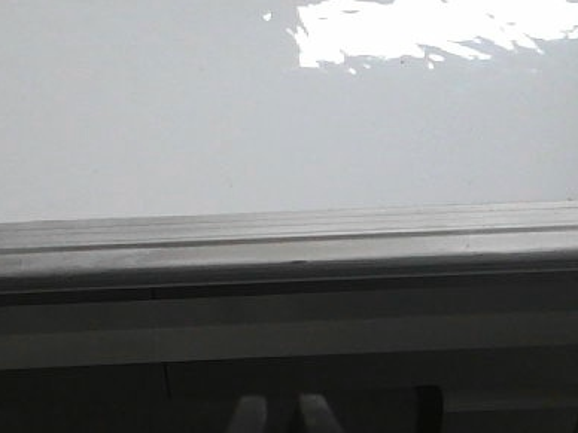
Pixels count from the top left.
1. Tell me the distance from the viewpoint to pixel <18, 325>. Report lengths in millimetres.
247 millimetres
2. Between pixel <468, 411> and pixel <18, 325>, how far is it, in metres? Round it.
0.21 metres
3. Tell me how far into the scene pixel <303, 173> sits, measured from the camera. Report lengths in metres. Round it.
0.25 metres
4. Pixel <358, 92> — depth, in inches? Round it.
10 inches
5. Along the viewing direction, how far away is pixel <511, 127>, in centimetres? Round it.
25 centimetres
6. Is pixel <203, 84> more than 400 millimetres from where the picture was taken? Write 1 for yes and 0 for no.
0
